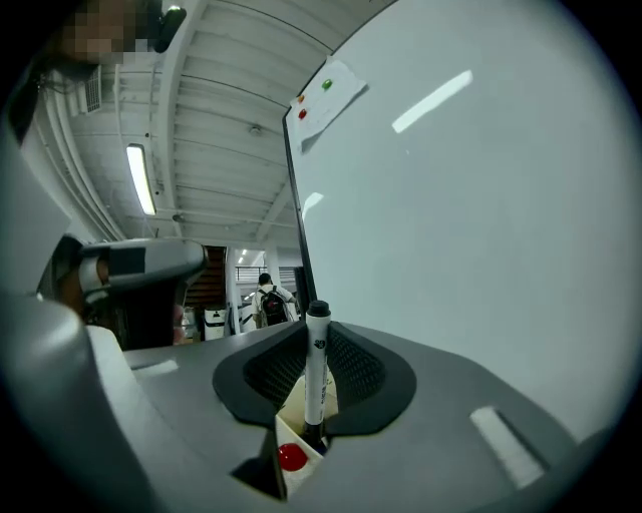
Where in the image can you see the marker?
(316, 381)

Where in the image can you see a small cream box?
(292, 406)

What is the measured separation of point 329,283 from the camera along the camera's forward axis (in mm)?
217

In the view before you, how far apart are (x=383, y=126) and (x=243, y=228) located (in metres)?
3.353

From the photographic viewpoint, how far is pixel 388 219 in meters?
0.151

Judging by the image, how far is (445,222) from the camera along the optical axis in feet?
0.352

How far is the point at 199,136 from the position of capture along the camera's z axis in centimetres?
109.6

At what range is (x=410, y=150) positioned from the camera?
12.8 centimetres

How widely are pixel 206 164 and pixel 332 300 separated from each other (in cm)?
223.0

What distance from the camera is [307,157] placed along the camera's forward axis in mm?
279

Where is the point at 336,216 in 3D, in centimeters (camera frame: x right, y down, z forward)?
(2.1, -5.2, 21.2)

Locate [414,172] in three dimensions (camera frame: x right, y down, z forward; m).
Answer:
(0.093, -0.081, 0.127)

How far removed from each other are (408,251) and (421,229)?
24 millimetres

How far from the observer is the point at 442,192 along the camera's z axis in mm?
108

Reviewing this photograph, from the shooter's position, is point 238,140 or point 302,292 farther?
point 238,140

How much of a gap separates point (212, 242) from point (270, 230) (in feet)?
4.137

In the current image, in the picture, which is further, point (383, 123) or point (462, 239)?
point (383, 123)

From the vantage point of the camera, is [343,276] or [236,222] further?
[236,222]

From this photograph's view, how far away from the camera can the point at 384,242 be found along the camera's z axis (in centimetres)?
15.4
